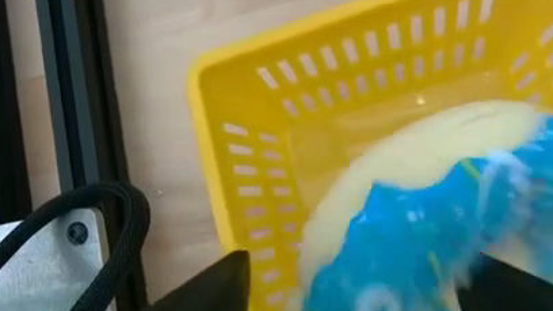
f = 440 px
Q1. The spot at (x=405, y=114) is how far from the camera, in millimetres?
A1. 179 millimetres.

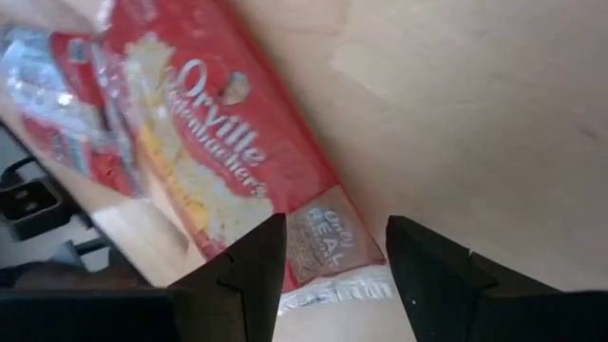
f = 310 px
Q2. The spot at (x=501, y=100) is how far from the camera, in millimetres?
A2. 84 millimetres.

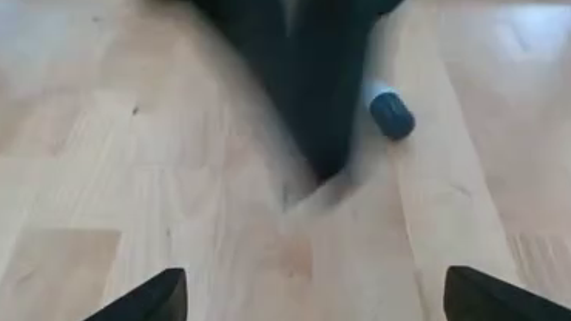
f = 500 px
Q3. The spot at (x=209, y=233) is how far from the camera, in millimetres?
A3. 238 millimetres.

